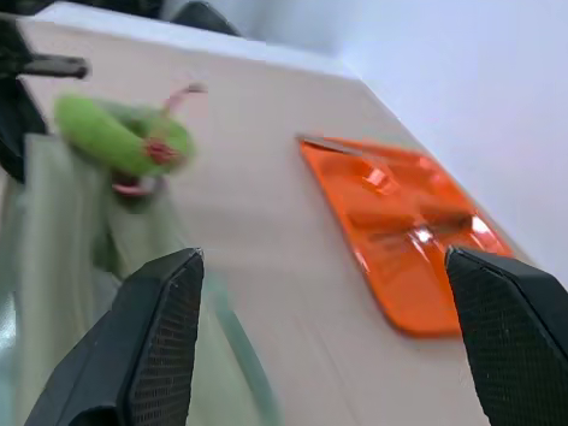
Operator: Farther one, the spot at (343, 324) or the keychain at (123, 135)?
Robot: The spot at (343, 324) is further away.
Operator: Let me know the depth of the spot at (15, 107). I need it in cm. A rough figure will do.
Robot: I'd say 26 cm.
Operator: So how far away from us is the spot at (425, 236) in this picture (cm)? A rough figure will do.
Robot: I'd estimate 57 cm.
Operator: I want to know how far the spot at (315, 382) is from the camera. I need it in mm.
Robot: It's about 365 mm away.
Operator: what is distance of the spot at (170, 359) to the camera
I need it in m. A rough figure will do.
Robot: Around 0.08 m.
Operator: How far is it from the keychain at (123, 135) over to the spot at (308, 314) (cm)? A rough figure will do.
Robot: Roughly 24 cm.
